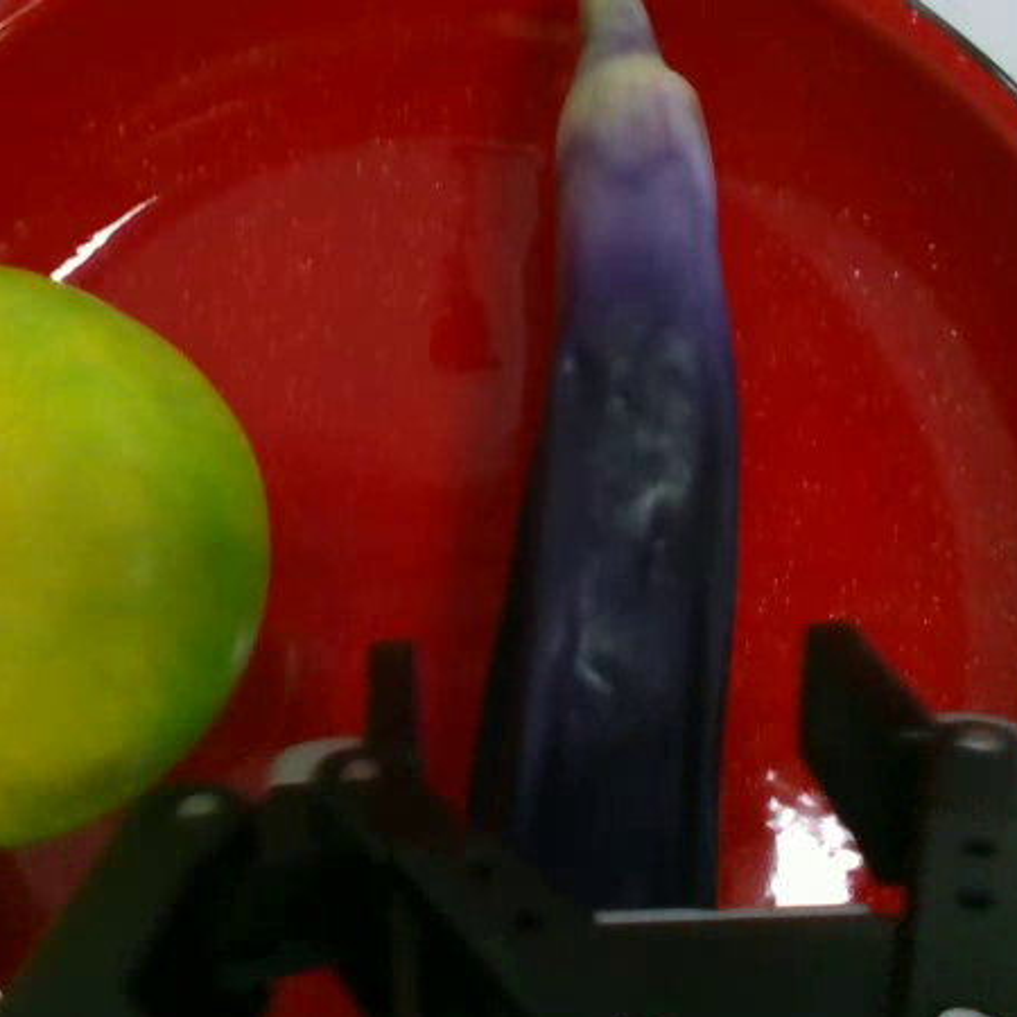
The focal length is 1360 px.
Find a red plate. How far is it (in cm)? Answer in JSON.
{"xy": [936, 317], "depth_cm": 23.9}
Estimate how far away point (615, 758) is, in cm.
19.5
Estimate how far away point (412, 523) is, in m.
0.24
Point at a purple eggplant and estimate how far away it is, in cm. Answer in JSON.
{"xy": [629, 520], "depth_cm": 20.1}
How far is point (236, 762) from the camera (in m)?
0.24
